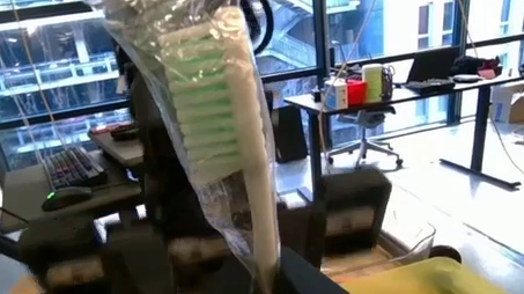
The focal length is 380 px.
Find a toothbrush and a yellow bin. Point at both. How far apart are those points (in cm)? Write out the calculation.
Toothbrush: pixel (204, 53), depth ≈ 8.4 cm
Yellow bin: pixel (435, 287), depth ≈ 55.4 cm
Gap across the image ≈ 35.2 cm
Depth gap = 55.4 - 8.4 = 47.0 cm
Straight-line distance = √(gap across the image² + depth gap²) = √(35.2² + 47.0²) = 58.7 cm
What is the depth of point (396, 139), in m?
3.95
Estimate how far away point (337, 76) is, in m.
2.38
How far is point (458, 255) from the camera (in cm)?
58.0
